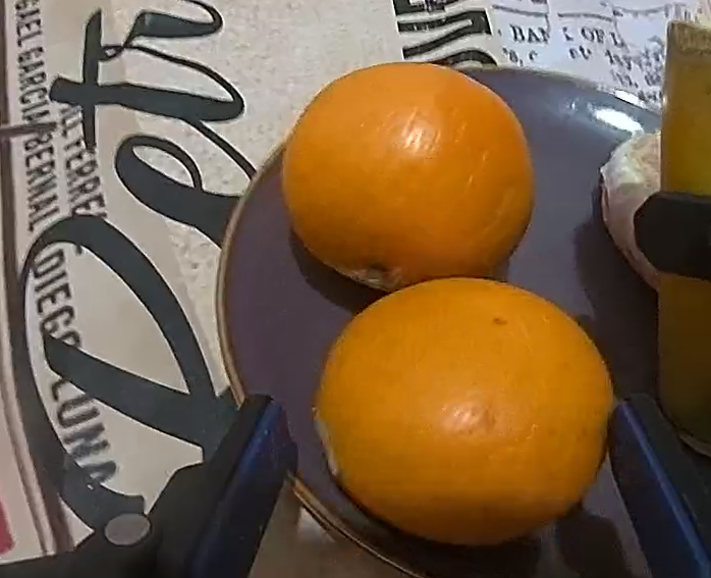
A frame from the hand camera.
How far away from the viewer does the peeled pomelo wedge @ (619, 192) sit?
That's 18.7 cm.
Quick one: depth of point (168, 264)?
Roughly 19.1 cm.
How far are the newspaper-print cloth @ (44, 99) and the peeled pomelo wedge @ (619, 192) from each other?
The distance is about 22.9 cm.
The dark plate @ (571, 107) is how far from the camera?
Roughly 22.1 cm from the viewpoint.
which one closer to camera, the newspaper-print cloth @ (44, 99) or point (477, 354)?
Point (477, 354), by the look of it.
